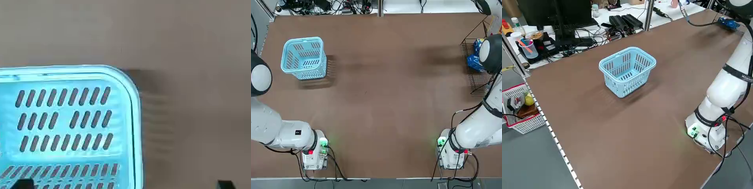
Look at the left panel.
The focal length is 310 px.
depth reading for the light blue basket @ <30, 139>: 26 inches
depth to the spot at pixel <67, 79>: 18 inches
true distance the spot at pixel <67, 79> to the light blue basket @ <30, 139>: 10 inches
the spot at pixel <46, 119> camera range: 25 inches
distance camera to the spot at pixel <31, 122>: 25 inches
